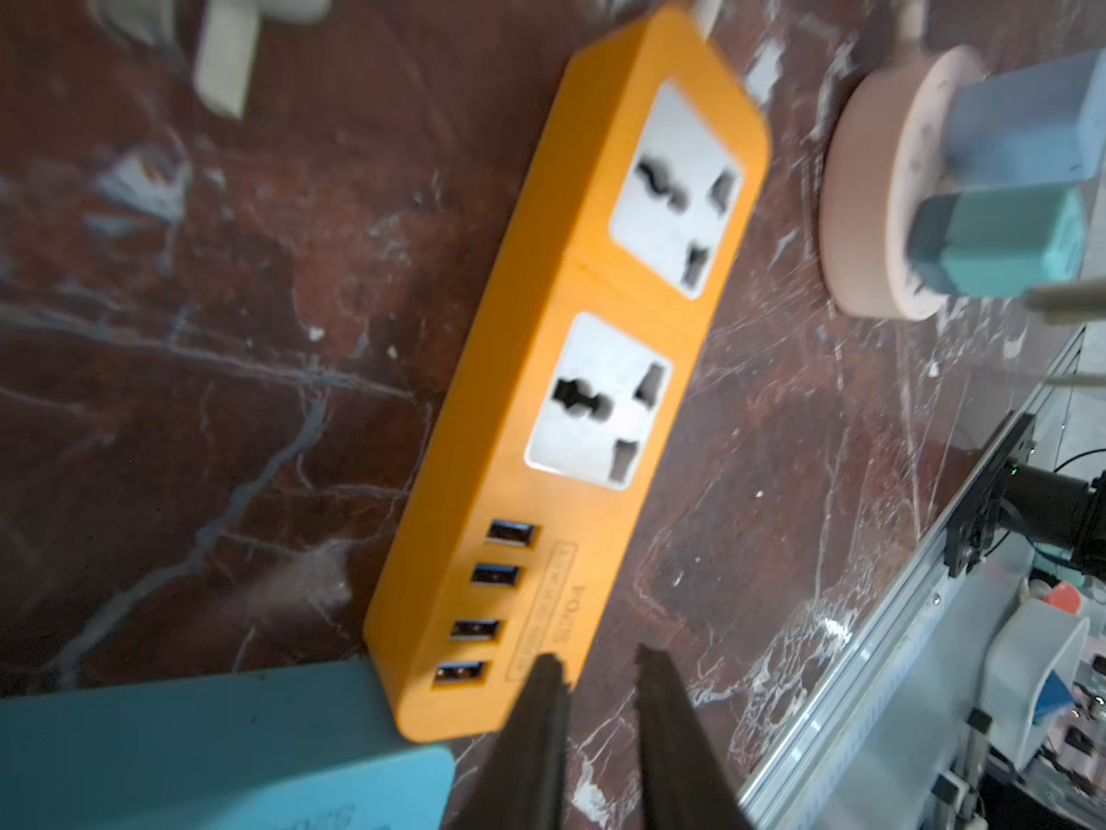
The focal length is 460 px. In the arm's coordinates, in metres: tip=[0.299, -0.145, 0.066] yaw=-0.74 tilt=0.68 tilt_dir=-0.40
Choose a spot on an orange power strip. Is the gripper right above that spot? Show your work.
Orange power strip: pixel (648, 165)
Spot straight below the gripper: (542, 612)
Gap right in the image ~ 0.031 m
Gap up in the image ~ 0.097 m
Image right, in the arm's axes = (cos(yaw), sin(yaw)) = (cos(-0.74), sin(-0.74)) = (0.738, -0.674)
Image up, in the arm's axes = (-sin(yaw), cos(yaw)) = (0.674, 0.738)
Move = gap right * image right + gap up * image up = 0.031 * (0.738, -0.674) + 0.097 * (0.674, 0.738) = (0.088, 0.051) m
Goal = tip + move = (0.299, -0.145) + (0.088, 0.051) = (0.387, -0.094) m
Distance to move = sqrt(0.088**2 + 0.051**2) = 0.102 m
Lined up (within 0.02 m)? 0.102 >= 0.02, so no
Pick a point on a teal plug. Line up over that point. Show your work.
Teal plug: pixel (994, 243)
Spot straight below the gripper: (542, 612)
Gap right in the image ~ 0.172 m
Gap up in the image ~ 0.085 m
Image right, in the arm's axes = (cos(yaw), sin(yaw)) = (cos(-0.74), sin(-0.74)) = (0.738, -0.674)
Image up, in the arm's axes = (-sin(yaw), cos(yaw)) = (0.674, 0.738)
Move = gap right * image right + gap up * image up = 0.172 * (0.738, -0.674) + 0.085 * (0.674, 0.738) = (0.184, -0.053) m
Goal = tip + move = (0.299, -0.145) + (0.184, -0.053) = (0.483, -0.198) m
Distance to move = sqrt(0.184**2 + (-0.053)**2) = 0.191 m
Lined up before the move (within 0.02 m)? 0.191 >= 0.02, so no
